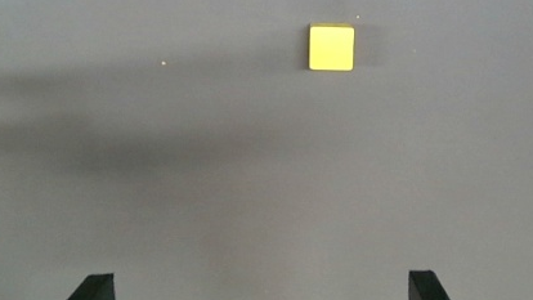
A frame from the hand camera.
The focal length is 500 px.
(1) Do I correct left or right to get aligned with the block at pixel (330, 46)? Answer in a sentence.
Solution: I'd say right.
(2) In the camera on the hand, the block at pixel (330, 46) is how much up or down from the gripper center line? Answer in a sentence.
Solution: Move 3 in up.
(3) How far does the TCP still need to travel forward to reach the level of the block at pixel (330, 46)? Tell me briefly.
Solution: Close to 17 in.
